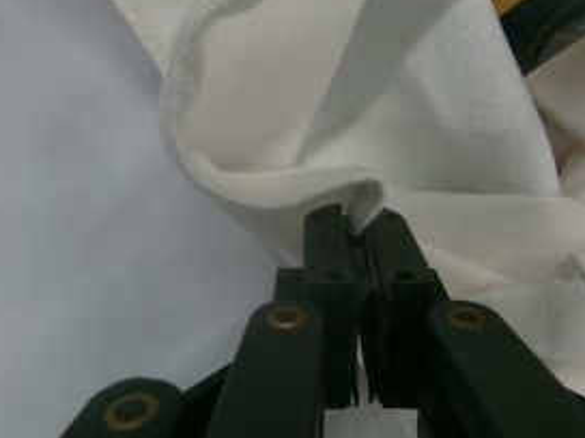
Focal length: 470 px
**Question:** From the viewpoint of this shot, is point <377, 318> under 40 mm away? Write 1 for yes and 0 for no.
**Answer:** 0

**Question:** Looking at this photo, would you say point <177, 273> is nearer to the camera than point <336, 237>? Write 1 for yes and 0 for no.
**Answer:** 0

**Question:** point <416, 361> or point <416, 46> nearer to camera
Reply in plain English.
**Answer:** That would be point <416, 361>.

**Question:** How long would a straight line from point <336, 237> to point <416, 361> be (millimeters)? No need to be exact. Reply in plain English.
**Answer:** The distance is about 26 mm.

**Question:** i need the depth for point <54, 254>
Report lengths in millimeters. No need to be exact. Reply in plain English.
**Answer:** That's 131 mm.

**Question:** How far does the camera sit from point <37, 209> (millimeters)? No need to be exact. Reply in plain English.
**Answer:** The camera is 132 mm from point <37, 209>.

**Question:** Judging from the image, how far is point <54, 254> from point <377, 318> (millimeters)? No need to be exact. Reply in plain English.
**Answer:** I'd say 96 mm.

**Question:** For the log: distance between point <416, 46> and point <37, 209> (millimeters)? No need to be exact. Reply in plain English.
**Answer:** Roughly 112 mm in a straight line.

